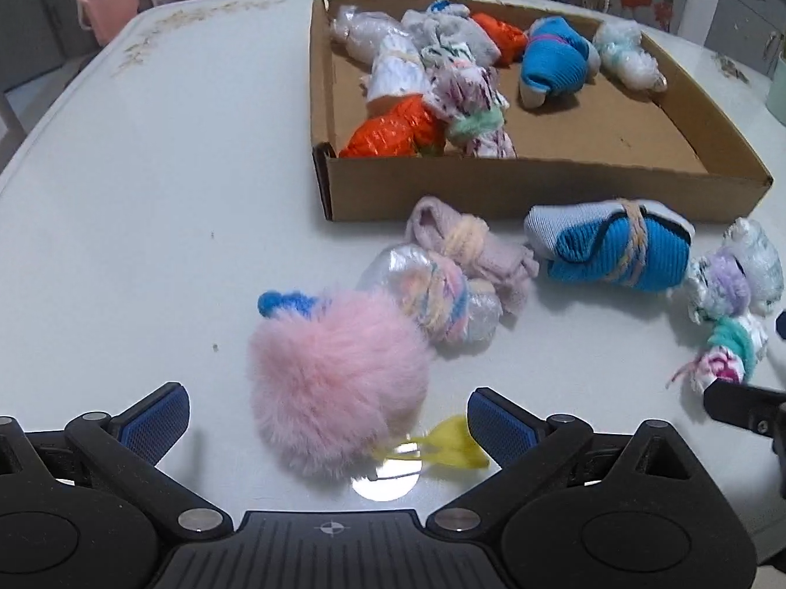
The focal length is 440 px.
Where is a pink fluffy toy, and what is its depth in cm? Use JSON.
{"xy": [340, 368], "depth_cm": 12.6}
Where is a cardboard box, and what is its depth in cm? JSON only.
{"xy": [602, 142], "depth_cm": 24.7}
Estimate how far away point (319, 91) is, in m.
0.207
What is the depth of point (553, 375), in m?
0.170
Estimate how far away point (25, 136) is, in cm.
110.8
